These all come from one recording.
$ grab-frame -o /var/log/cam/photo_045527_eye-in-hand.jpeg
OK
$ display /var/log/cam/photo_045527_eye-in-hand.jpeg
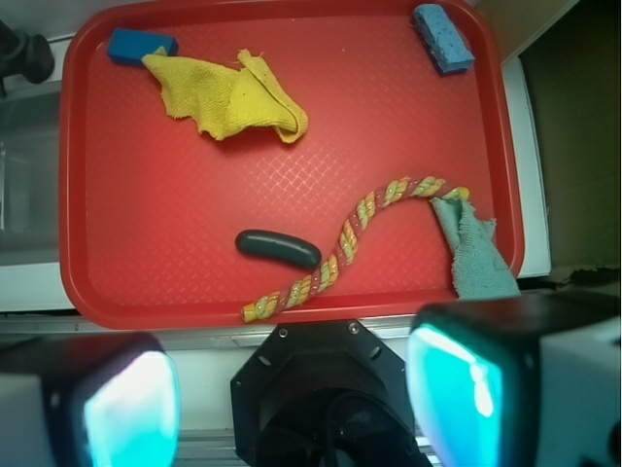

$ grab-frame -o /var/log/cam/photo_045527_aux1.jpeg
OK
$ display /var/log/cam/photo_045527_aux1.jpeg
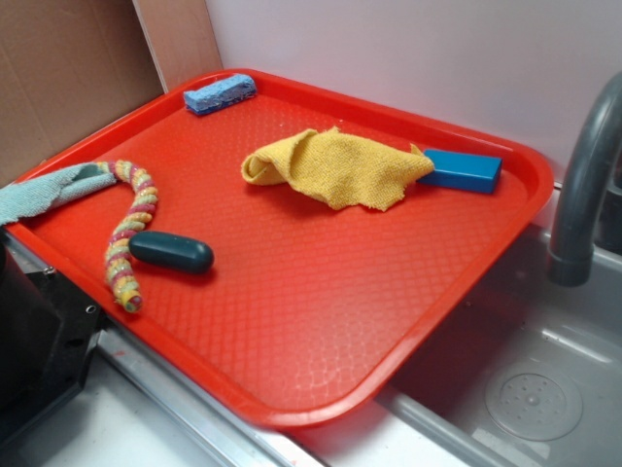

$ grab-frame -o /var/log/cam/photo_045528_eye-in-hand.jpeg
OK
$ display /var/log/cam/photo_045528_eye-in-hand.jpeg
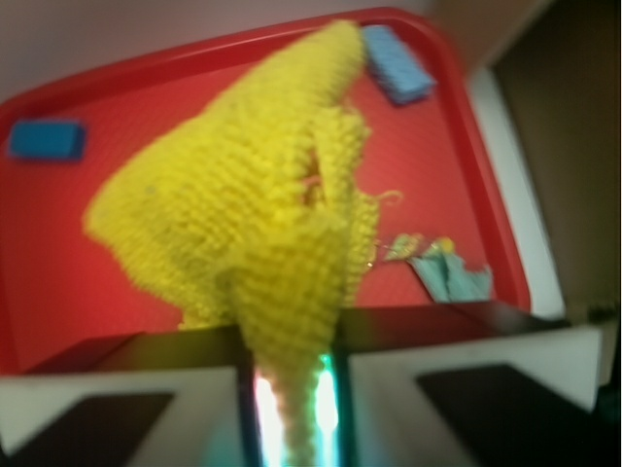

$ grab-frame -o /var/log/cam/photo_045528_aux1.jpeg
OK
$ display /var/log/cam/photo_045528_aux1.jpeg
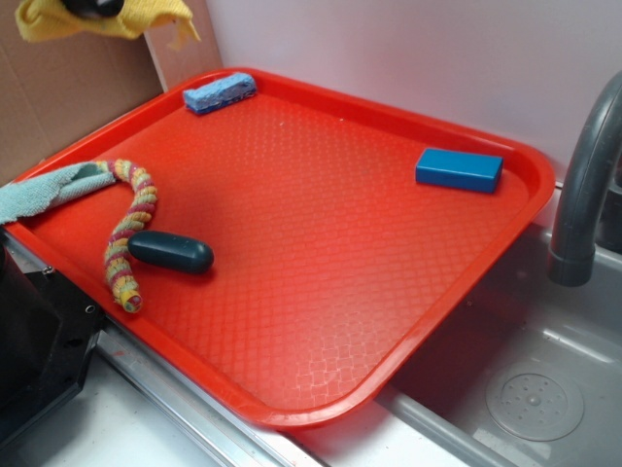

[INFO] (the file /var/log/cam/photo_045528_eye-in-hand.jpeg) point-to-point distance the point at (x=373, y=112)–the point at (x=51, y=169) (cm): 28
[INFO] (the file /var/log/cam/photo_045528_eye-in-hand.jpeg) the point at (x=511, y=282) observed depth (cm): 25
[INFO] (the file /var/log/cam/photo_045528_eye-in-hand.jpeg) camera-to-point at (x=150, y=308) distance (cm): 25
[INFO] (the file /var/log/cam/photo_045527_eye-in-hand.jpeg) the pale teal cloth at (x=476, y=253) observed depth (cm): 29
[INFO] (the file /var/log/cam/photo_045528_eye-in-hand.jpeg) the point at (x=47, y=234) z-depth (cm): 26
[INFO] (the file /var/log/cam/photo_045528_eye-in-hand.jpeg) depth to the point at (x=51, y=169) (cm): 27
